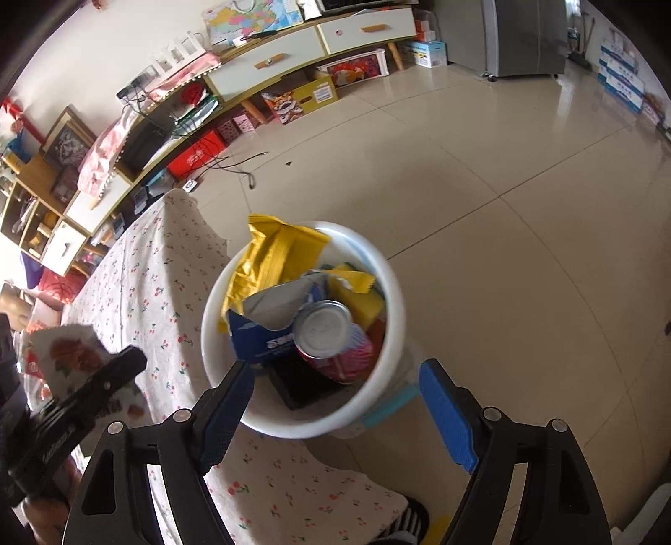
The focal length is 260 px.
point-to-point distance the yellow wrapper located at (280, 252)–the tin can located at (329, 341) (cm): 8.8
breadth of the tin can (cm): 5.2
